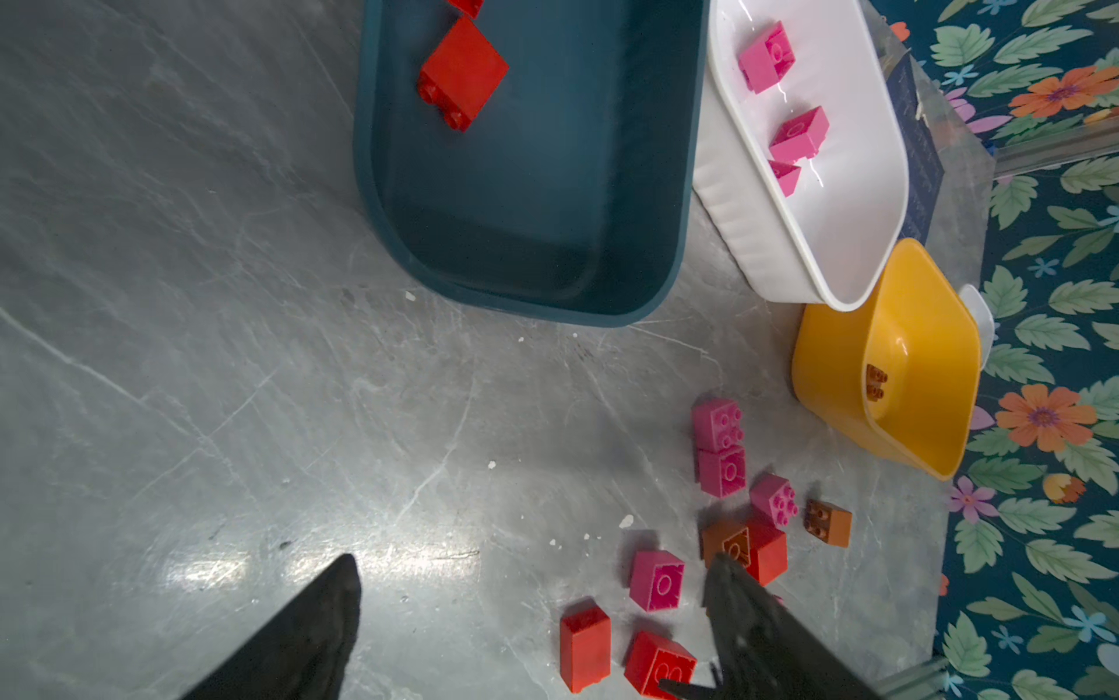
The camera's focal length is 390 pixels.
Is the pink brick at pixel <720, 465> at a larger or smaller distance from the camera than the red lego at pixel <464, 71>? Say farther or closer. farther
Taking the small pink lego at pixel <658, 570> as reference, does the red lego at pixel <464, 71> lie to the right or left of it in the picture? left
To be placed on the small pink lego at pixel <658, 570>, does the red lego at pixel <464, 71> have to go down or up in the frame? down
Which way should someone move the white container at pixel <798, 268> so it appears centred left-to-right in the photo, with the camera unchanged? left
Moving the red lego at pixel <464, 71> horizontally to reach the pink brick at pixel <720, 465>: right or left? right
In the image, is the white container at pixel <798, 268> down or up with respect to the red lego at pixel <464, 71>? down
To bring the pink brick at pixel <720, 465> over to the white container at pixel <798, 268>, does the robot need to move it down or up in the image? up
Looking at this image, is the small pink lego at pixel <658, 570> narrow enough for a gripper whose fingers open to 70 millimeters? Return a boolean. true
